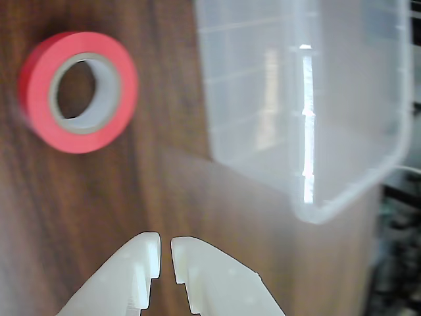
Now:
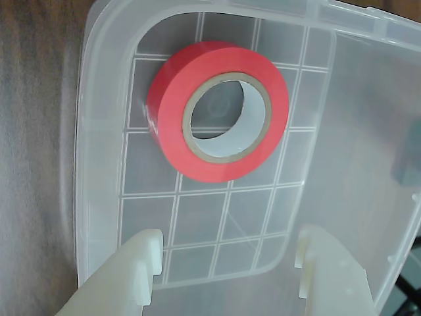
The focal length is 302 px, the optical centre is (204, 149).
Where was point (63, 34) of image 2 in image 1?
out of view
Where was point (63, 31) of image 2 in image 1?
out of view
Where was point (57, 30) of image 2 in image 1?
out of view
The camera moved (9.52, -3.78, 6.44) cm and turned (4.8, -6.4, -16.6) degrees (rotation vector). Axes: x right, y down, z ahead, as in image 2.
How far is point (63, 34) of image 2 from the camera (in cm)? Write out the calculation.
Same point in image 1: out of view, so can't triangulate
Depth by eye ≈ 12.0 cm
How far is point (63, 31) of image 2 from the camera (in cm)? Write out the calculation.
Same point in image 1: out of view, so can't triangulate
Depth by eye ≈ 11.9 cm
